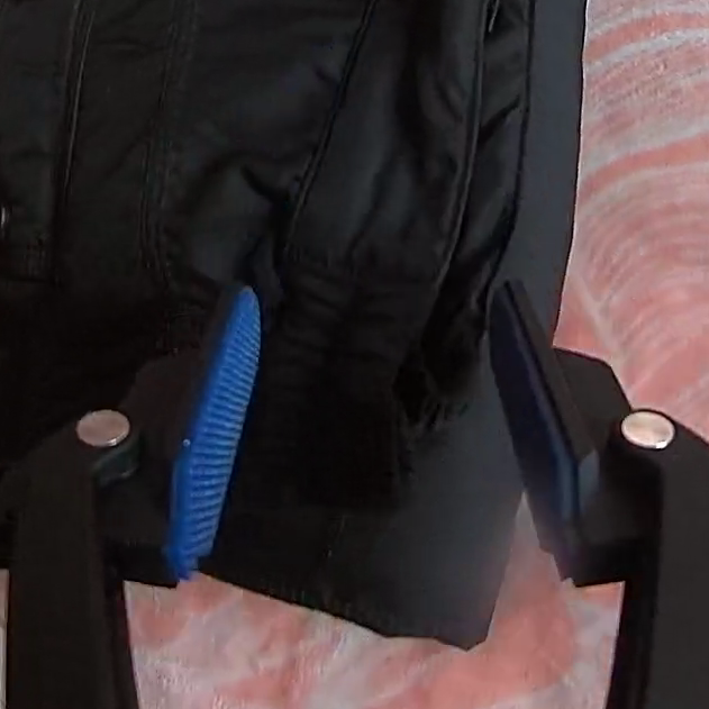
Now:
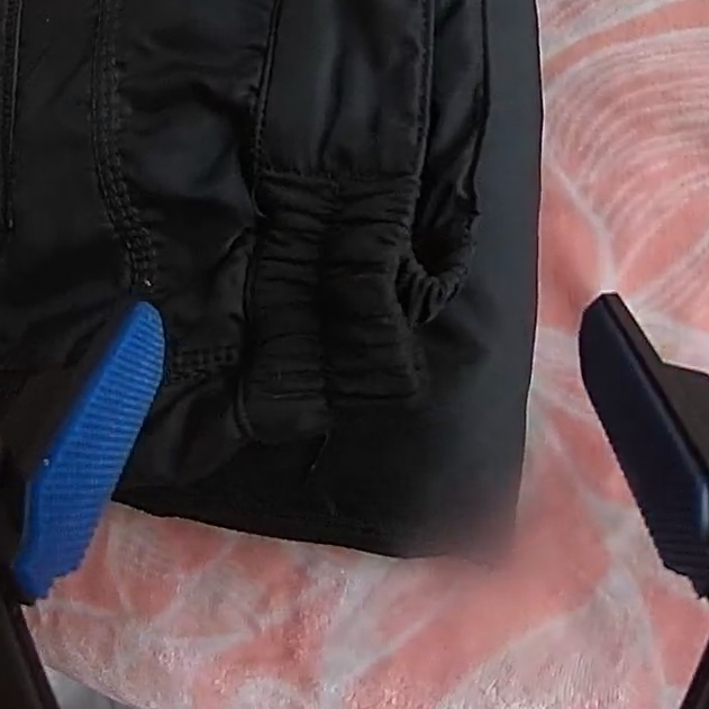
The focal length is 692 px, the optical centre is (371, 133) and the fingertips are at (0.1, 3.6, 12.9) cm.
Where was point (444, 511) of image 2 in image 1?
[429, 592]
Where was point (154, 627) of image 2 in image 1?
[162, 654]
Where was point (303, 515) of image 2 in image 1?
[305, 589]
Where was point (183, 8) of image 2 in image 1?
[243, 98]
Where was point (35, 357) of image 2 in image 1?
[71, 404]
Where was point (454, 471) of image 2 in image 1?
[442, 560]
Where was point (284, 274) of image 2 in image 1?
[297, 357]
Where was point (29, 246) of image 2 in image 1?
[72, 302]
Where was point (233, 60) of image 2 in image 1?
[283, 151]
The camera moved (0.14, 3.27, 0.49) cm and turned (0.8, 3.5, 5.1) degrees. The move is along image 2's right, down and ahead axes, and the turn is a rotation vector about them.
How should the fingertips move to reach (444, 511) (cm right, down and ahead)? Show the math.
Match in image 1: (429, 592)
Lens distortion: too large to triangulate
Depth by eye ≈ 14.0 cm
Right of the camera ≈ 1.7 cm
Down from the camera ≈ 8.6 cm
From the fingertips = (right, down, depth) - fingertips = (1.7, 8.6, 14.0) - (0.1, 3.6, 12.9) = (1.6, 5.0, 1.1) cm
Between the fingers? no
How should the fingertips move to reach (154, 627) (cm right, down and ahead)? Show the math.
Match in image 1: (162, 654)
Lens distortion: too large to triangulate
Depth by eye ≈ 16.5 cm
Right of the camera ≈ -6.7 cm
Down from the camera ≈ 15.2 cm
From the fingertips = (right, down, depth) - fingertips = (-6.7, 15.2, 16.5) - (0.1, 3.6, 12.9) = (-6.8, 11.6, 3.6) cm
Between the fingers? no
